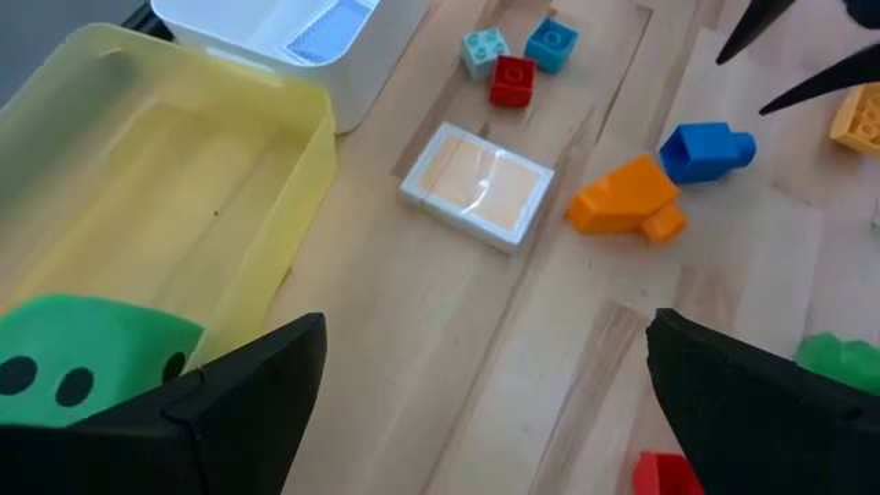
Nudge the blue brick located at <707, 150> a little rightward in the picture: are the green die located at <92, 349> and the blue brick located at <707, 150> then closer together or further apart?
further apart

Suppose a calibration error shifted a marker from the green die located at <92, 349> to the blue brick located at <707, 150>. In which direction is the shift, left or right?
right

Would you be wrong to say the translucent yellow plastic tray located at <169, 153> is in neither the centre nor the right of the picture?
no

If the arm reached for the image centre instead of the translucent yellow plastic tray located at <169, 153>, which way would it need to shift to reach the translucent yellow plastic tray located at <169, 153>, right or left?
left

Suppose you tipped the photo onto its side so its top edge faced right. Which of the green die located at <92, 349> or the blue brick located at <707, 150> would sit nearer the right edge?
the blue brick

Considering only the green die located at <92, 349> and the blue brick located at <707, 150>, is the green die located at <92, 349> in the background or the foreground?
the foreground

